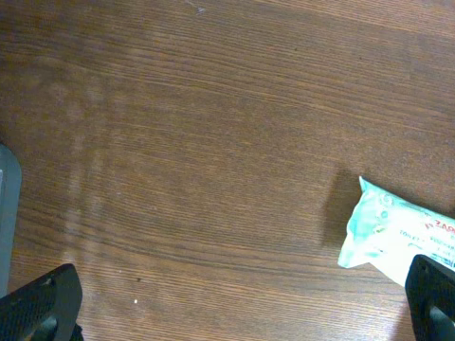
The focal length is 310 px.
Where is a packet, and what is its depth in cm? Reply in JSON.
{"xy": [397, 230], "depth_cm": 26.3}
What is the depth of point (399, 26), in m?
0.32
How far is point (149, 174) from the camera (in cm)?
28.9
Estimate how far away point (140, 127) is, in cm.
29.4
